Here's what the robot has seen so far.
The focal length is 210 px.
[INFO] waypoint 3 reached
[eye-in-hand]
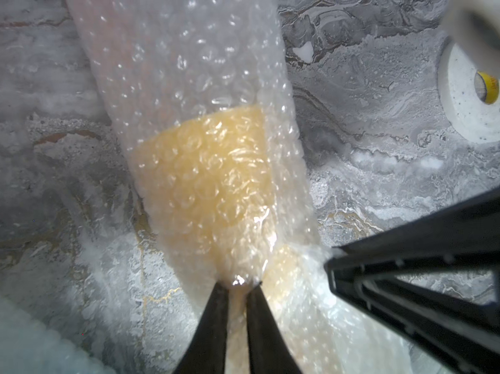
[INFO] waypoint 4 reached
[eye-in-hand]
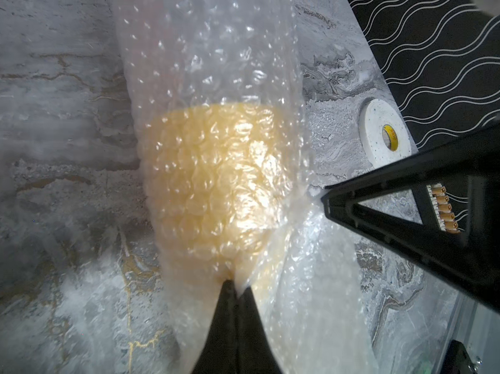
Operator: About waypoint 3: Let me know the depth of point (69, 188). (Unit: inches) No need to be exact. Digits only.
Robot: 5
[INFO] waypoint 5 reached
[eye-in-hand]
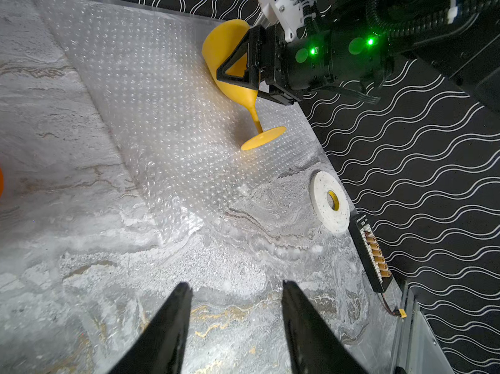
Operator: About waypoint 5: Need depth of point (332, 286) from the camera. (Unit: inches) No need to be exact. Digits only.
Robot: 15
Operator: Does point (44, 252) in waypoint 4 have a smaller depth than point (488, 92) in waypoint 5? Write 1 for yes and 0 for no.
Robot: 1
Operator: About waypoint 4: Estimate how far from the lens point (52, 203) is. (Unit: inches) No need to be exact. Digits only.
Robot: 5
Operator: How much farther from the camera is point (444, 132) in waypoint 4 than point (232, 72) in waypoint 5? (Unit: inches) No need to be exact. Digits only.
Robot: 5
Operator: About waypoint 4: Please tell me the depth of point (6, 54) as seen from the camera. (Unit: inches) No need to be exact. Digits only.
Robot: 5
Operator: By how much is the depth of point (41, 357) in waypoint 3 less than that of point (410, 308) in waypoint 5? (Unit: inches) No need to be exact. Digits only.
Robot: 16
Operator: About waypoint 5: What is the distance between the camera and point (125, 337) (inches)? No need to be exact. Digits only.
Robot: 7
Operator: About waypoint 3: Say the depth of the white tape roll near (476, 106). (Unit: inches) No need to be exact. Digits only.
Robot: 10
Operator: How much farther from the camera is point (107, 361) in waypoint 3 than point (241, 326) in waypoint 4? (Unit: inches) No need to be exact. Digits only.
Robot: 3
